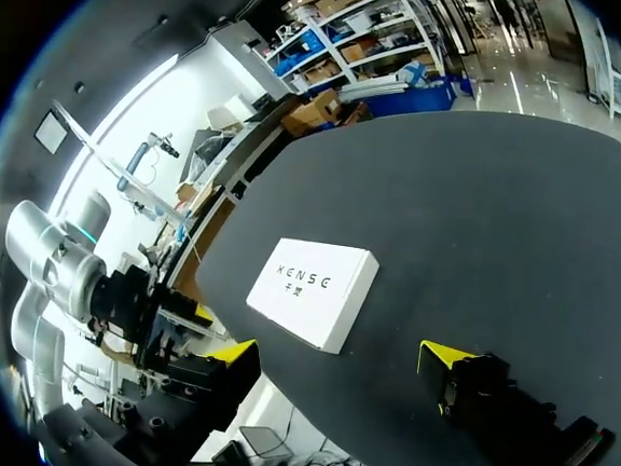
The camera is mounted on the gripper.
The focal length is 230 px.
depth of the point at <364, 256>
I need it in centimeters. Around 30.0 cm.
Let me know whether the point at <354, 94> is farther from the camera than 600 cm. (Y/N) N.
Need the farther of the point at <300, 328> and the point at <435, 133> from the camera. The point at <435, 133>.
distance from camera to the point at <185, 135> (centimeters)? Around 269.5 cm.
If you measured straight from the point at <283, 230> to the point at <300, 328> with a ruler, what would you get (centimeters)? Around 29.5 cm.
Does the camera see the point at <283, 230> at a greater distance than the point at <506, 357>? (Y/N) Y.
